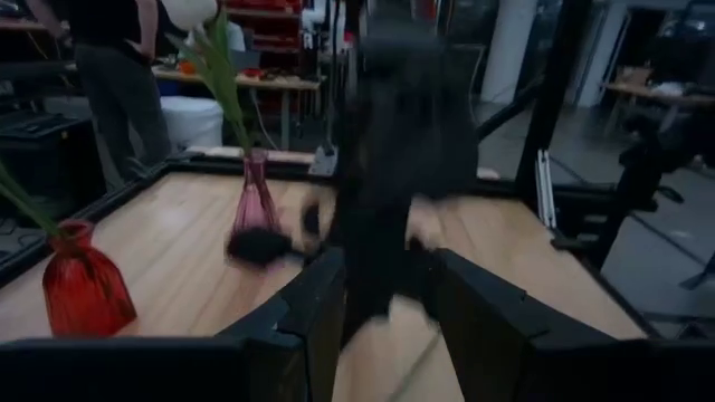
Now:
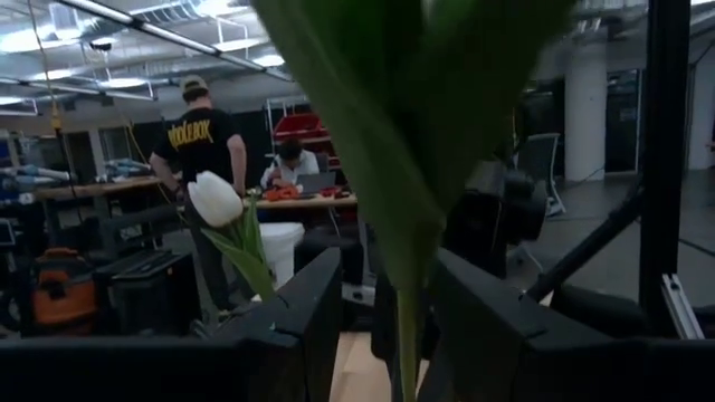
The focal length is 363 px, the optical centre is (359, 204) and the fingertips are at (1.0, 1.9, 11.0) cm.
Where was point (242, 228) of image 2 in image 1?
[214, 31]
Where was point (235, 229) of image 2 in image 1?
[206, 31]
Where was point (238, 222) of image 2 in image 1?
[210, 24]
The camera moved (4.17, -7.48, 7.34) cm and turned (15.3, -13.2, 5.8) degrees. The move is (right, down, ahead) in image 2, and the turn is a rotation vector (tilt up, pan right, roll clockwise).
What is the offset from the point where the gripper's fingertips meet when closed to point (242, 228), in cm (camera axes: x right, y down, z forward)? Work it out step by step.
Match in image 1: (214, 31)
Lens distortion: small
Corrected for the turn = (214, 31) rotated by (-15.3, 13.2, -5.8) degrees = (302, 155)
Parallax in y = 155 - 228 = -73 px
Pixels from centre = 155 - 204 = -49 px
Depth = (focal length * move down - pixels from centre * move ahead) / parallax = (363 * (-7.48) - (-49) * 7.34) / (-73) = (-2715.24 - (-359.66)) / (-73) = -2355.58 / (-73) = 32.3 cm
Right of the camera = (x - centre x) * depth / focal length = (242 - 359) * 32.3 / 363 = -10.4 cm
Down from the camera = (y - centre y) * depth / focal length = (228 - 204) * 32.3 / 363 = 2.1 cm
From the fingertips = (right, down, depth) - fingertips = (-10.4, 2.1, 32.3) - (1.0, 1.9, 11.0) = (-11.4, 0.2, 21.3) cm
Would closing now pinch that exact spot? no
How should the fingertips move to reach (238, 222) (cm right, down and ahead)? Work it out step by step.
Match in image 1: (210, 24)
Lens distortion: small
Corrected for the turn = (210, 24) rotated by (-15.3, 13.2, -5.8) degrees = (299, 150)
Parallax in y = 150 - 222 = -72 px
Pixels from centre = 150 - 204 = -54 px
Depth = (focal length * move down - pixels from centre * move ahead) / parallax = (363 * (-7.48) - (-54) * 7.34) / (-72) = (-2715.24 - (-396.36)) / (-72) = -2318.88 / (-72) = 32.2 cm
Right of the camera = (x - centre x) * depth / focal length = (238 - 359) * 32.2 / 363 = -10.7 cm
Down from the camera = (y - centre y) * depth / focal length = (222 - 204) * 32.2 / 363 = 1.6 cm
From the fingertips = (right, down, depth) - fingertips = (-10.7, 1.6, 32.2) - (1.0, 1.9, 11.0) = (-11.7, -0.3, 21.2) cm
Would closing now pinch that exact spot? no
